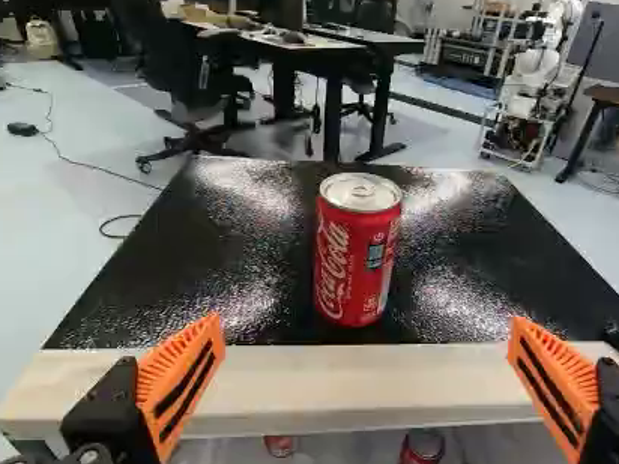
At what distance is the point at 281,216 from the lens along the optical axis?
0.424 meters

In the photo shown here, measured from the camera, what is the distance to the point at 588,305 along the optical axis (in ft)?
0.944

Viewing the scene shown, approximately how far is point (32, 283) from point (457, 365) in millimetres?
1680

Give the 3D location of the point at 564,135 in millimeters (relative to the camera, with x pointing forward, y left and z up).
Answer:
(2729, -2111, 804)

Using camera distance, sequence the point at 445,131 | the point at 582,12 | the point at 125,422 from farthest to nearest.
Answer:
the point at 445,131
the point at 582,12
the point at 125,422

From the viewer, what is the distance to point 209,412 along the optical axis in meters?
0.226

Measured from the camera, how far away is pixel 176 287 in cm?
32.4

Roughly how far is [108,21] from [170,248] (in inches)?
223.62

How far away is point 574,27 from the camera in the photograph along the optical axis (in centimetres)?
252.8

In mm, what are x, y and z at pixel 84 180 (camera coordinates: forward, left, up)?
(2197, 1217, 274)

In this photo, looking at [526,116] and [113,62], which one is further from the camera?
[113,62]

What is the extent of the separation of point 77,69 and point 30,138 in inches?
88.38

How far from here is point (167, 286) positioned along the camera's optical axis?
0.326 meters

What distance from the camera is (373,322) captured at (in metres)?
0.282

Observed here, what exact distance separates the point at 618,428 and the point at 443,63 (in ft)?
21.742

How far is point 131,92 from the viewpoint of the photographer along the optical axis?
12.463 feet

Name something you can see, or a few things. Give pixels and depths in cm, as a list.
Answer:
- red can (358,266): 23.9 cm

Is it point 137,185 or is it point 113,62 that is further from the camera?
point 113,62
